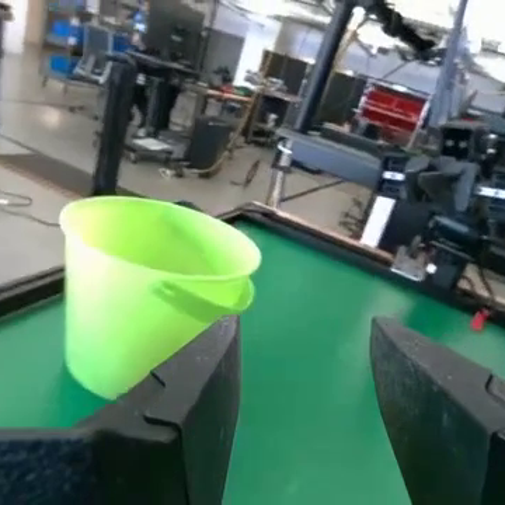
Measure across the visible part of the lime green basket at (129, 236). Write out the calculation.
Physical size ≈ 13.0 cm
Edge pixels: (65, 299), (253, 292)
Apparent size = √((253 - 65)² + (299 - 292)²) = 188 px
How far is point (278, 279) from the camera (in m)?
0.602
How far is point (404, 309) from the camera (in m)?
0.642
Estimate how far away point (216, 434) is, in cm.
7.7
